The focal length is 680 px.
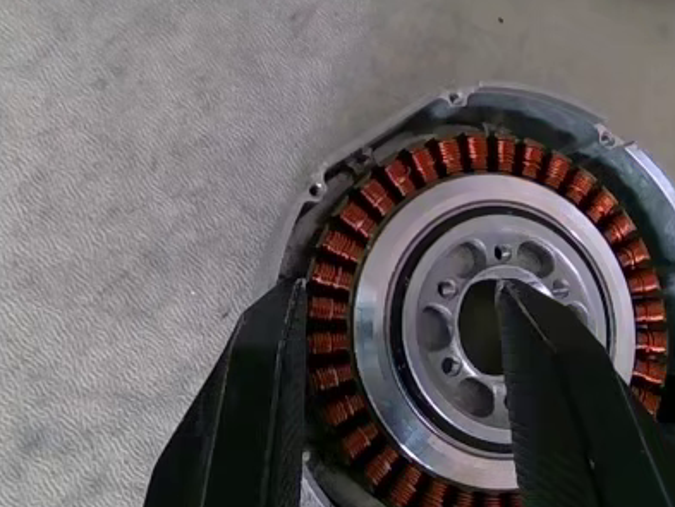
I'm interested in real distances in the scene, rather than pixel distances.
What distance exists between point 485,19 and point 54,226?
11.0cm

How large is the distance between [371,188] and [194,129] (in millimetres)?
46

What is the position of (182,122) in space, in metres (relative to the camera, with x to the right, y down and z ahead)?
(-0.032, -0.027, 0.139)

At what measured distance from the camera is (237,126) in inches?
5.59

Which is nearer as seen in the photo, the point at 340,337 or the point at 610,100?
the point at 340,337

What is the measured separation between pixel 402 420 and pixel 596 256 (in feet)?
0.14

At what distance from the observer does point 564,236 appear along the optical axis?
0.384 feet

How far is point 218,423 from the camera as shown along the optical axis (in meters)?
0.07

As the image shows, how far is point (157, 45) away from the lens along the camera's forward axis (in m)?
0.14

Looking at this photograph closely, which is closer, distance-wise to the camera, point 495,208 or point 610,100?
point 495,208

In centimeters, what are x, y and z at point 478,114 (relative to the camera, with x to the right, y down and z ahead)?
(2.6, -2.6, 12.3)

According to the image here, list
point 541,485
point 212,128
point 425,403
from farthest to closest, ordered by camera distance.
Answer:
point 212,128, point 425,403, point 541,485

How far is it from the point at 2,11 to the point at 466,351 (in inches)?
4.42

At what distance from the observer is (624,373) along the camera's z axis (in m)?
0.12

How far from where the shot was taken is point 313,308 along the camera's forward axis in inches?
4.43

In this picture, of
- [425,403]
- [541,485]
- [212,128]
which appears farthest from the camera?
[212,128]

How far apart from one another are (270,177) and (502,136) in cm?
5.0

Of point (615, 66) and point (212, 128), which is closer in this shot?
point (212, 128)

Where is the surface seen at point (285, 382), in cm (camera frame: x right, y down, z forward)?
(-0.6, 1.4, 7.7)

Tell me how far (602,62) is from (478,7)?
0.04 metres

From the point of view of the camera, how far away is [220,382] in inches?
2.90

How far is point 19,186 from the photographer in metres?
0.13

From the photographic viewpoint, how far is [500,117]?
4.85 inches
